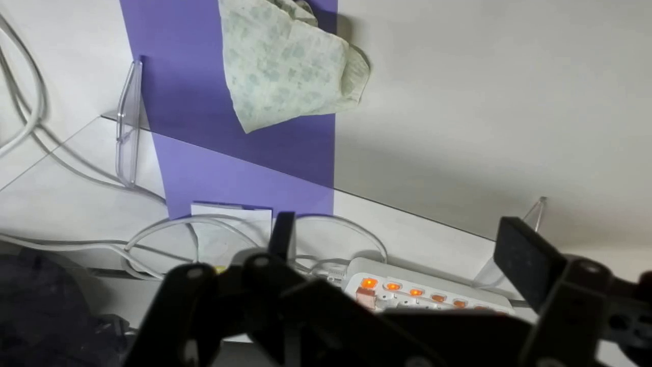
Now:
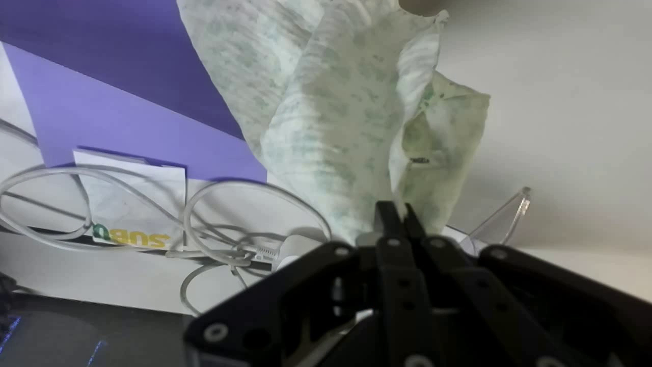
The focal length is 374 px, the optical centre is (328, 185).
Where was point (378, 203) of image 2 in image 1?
moved
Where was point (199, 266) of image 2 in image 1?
hidden
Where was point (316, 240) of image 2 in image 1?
[375, 260]
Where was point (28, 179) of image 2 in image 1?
[156, 230]
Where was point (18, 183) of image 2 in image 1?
[147, 235]
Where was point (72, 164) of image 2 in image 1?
[189, 215]
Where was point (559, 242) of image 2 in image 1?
[582, 242]
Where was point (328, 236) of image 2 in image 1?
[385, 256]
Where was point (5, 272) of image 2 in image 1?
[122, 316]
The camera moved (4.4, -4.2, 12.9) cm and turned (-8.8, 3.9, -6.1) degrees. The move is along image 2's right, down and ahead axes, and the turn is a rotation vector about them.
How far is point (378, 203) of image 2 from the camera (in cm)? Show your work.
Match in image 1: it moved, so can't triangulate
Depth by eye ~ 16.6 cm
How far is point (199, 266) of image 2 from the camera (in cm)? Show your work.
Match in image 1: hidden, so can't triangulate
Depth by eye ~ 57.3 cm
